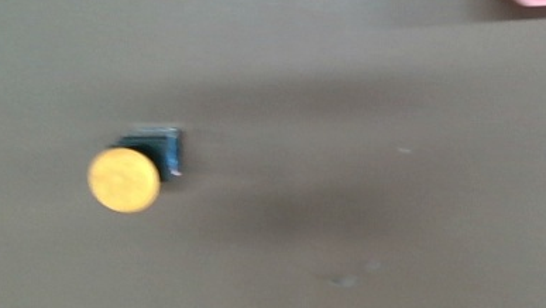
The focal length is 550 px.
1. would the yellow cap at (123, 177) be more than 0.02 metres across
yes
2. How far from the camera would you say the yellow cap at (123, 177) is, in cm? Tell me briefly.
The yellow cap at (123, 177) appears at a camera distance of 31.5 centimetres.
